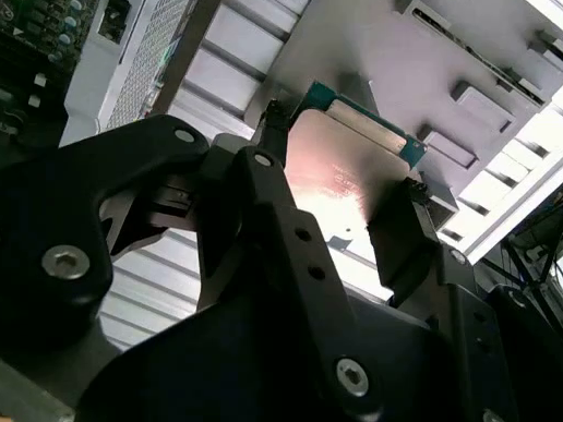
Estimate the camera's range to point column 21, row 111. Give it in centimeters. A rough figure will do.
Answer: It's roughly 36 centimeters from the lens.
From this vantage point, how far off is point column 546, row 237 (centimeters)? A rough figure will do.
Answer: It's roughly 141 centimeters from the lens.
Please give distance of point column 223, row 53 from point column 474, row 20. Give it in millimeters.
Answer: They're about 204 millimeters apart.
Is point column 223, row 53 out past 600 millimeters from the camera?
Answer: no
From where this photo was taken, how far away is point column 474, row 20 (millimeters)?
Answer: Point column 474, row 20 sits about 326 millimeters away.
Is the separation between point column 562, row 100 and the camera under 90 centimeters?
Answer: yes
